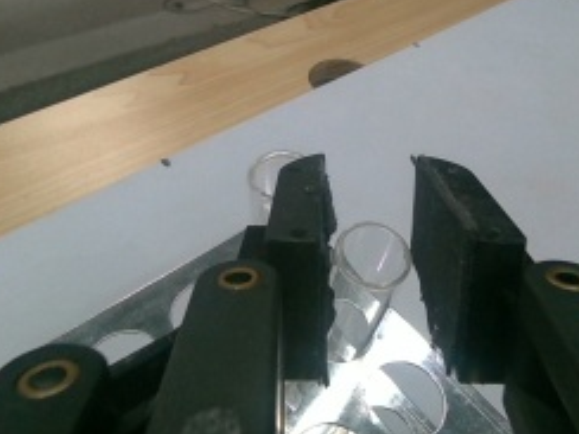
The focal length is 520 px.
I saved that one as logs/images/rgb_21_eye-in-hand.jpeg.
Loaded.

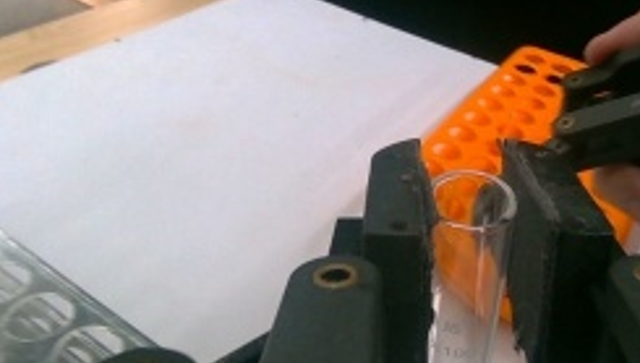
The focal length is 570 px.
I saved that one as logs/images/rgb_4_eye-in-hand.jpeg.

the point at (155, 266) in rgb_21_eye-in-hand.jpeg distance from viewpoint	0.226 meters
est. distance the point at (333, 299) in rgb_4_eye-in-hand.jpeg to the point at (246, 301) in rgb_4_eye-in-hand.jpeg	0.235 meters
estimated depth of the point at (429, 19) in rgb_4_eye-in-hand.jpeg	1.204 meters
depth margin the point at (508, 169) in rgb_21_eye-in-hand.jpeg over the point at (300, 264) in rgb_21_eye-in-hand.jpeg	0.199 meters
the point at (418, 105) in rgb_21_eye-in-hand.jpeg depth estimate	0.312 meters
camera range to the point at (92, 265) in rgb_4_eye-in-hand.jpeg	0.311 meters
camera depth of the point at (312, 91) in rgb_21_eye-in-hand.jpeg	0.315 meters
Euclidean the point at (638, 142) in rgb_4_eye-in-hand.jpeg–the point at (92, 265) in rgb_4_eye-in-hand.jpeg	0.266 meters
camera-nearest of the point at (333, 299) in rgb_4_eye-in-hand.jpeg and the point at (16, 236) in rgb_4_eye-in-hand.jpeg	the point at (333, 299) in rgb_4_eye-in-hand.jpeg
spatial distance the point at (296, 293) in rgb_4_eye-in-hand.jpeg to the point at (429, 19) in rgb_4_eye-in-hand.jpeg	1.215 meters
